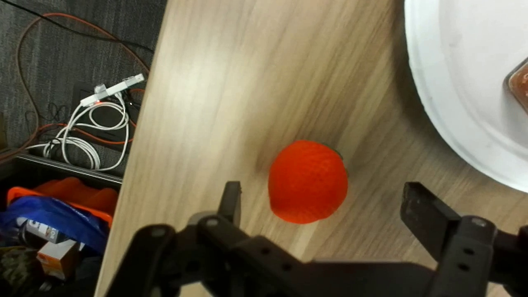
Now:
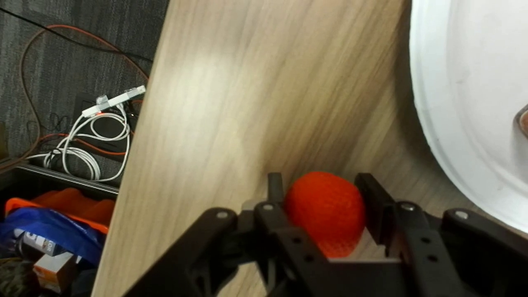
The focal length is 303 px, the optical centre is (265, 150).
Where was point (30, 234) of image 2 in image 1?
[33, 222]
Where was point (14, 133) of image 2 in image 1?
[13, 124]
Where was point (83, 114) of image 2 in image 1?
[81, 104]
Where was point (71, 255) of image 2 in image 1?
[74, 242]
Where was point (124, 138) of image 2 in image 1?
[123, 127]
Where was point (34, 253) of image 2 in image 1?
[37, 240]
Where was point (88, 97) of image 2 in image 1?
[86, 87]
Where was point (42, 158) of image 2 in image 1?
[41, 148]
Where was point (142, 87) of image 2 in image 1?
[139, 76]
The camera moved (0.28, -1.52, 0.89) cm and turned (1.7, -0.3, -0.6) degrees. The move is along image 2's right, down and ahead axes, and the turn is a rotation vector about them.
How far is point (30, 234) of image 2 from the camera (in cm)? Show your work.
Same point in image 1: (33, 222)
Lens distortion: small
Without the rotation = (33, 222) rotated by (-1.7, 0.3, 0.6) degrees = (33, 229)
Shift in y = 229 - 234 = -5 px, too small to triangulate
Depth by eye ~ 103.6 cm
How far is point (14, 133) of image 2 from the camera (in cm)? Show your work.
Same point in image 1: (13, 124)
Lens distortion: small
Without the rotation = (13, 124) rotated by (-1.7, 0.3, 0.6) degrees = (16, 131)
Shift in x = 16 - 14 = 2 px, too small to triangulate
Depth by eye ~ 136.1 cm
